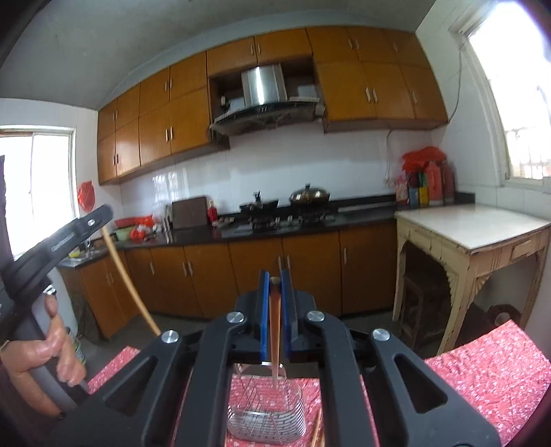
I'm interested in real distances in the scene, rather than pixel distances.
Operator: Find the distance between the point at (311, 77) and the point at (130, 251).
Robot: Approx. 2.3m.
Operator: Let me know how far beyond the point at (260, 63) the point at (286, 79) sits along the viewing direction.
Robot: Approx. 0.3m.
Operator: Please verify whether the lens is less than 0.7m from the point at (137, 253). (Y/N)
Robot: N.
